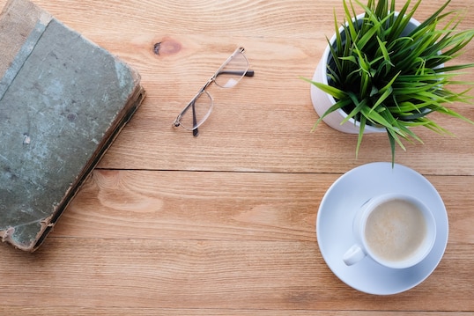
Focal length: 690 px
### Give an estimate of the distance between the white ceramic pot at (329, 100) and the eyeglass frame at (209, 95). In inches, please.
6.1

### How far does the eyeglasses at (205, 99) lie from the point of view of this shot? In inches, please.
34.0

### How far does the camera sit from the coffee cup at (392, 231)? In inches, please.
32.0

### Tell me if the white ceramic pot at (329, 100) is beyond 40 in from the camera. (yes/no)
no

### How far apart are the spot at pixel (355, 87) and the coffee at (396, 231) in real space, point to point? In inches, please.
6.9

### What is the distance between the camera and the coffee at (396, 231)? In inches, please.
32.0

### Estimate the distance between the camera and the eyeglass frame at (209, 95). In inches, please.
34.0

